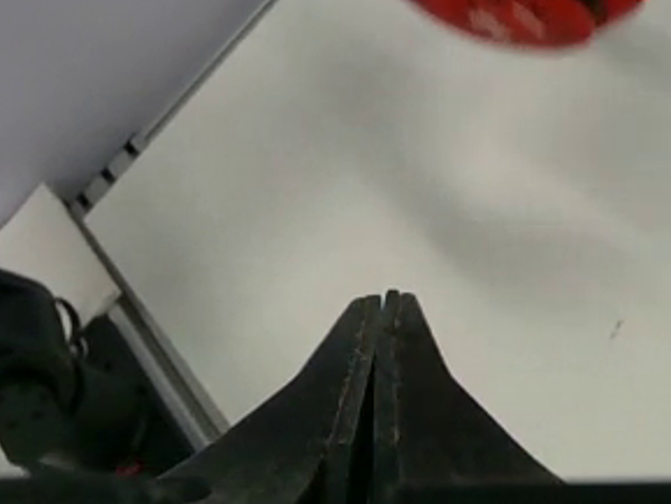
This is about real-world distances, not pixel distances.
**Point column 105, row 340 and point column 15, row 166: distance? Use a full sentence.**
As the crow flies, point column 105, row 340 to point column 15, row 166 is 22.2cm.

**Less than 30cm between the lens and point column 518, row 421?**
No

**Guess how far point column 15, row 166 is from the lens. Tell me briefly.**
Point column 15, row 166 lies at roughly 80.1cm from the camera.

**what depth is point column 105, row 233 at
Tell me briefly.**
The camera is separated from point column 105, row 233 by 73.4cm.

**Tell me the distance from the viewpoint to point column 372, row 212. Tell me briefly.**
Point column 372, row 212 is at a depth of 58.2cm.

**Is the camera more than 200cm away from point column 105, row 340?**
No

